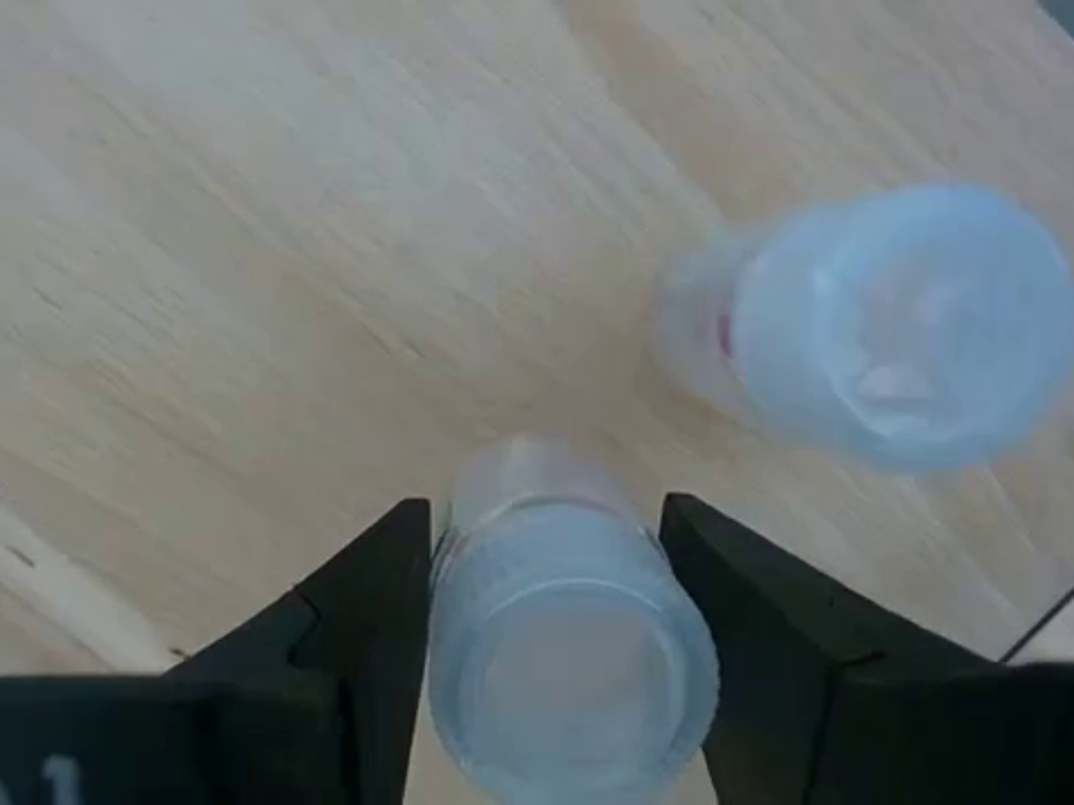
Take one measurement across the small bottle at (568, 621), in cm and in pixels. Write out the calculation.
True size: about 3.1 cm
Edge pixels: (428, 621), (705, 621)
Apparent size = 705 - 428 = 277 px
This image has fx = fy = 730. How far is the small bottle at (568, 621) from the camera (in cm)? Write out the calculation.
Depth = focal length * true size / apparent size = 730 * 3.1 / 277 = 8.2 cm
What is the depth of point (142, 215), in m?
0.271
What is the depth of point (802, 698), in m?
0.067
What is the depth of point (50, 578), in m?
0.294
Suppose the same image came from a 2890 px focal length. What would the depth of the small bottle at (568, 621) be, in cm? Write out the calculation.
Depth = focal length * true size / apparent size = 2890 * 3.1 / 277 = 32.3 cm
